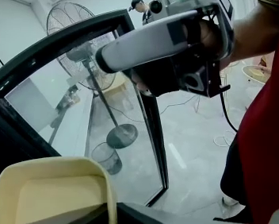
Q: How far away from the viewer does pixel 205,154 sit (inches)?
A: ~41.6 in.
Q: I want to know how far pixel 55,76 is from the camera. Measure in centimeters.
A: ~23.1 cm.
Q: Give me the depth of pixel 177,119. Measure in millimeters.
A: ~1528 mm.
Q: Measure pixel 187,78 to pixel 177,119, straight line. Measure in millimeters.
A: ~1437 mm.
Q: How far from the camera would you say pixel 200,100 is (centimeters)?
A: ~171.9 cm.
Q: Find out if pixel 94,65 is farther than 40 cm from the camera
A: No.
